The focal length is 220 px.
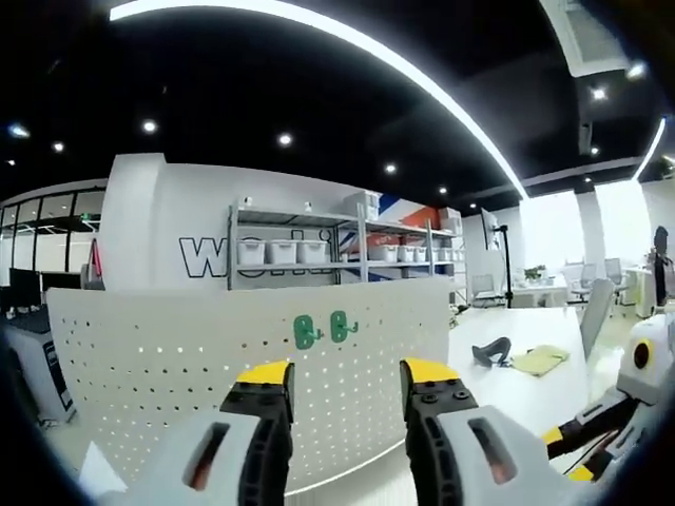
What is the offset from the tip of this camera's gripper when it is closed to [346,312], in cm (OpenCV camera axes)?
(0.7, 2.4, 17.9)

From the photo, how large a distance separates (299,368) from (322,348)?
0.042 metres

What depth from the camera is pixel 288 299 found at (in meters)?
0.259

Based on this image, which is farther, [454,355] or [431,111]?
[431,111]

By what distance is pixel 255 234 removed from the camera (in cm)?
258.2

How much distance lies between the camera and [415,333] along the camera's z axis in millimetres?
384

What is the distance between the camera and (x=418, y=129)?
8.036 feet

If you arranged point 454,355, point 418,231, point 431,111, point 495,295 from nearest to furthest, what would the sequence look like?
point 454,355, point 495,295, point 431,111, point 418,231

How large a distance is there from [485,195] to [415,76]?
430.8 cm

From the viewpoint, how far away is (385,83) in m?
1.726

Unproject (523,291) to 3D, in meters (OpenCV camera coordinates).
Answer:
(2.510, 0.458, 2.320)

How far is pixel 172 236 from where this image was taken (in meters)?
1.977

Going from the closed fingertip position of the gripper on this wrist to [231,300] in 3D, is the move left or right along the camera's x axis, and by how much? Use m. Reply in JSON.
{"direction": "left", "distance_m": 0.120}

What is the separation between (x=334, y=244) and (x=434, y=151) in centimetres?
209.9

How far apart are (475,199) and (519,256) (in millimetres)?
1792

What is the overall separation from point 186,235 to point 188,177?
2.406ft

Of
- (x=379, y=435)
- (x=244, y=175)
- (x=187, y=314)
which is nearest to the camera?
(x=187, y=314)

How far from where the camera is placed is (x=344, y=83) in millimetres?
1716

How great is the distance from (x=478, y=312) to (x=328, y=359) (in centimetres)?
171.9

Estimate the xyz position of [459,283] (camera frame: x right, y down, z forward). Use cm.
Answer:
(249.4, 52.7, 430.5)

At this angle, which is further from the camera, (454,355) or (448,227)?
(448,227)

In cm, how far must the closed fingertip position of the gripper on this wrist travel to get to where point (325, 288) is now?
16.6

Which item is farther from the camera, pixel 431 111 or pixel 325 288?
pixel 431 111

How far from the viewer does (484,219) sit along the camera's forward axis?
5.337 feet

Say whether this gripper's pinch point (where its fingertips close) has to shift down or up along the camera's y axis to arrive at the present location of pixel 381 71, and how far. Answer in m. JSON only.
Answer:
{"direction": "up", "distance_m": 1.862}

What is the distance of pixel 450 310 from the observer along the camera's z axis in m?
1.524

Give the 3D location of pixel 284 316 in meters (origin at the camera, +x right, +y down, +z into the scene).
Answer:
(-0.070, 0.070, 0.254)
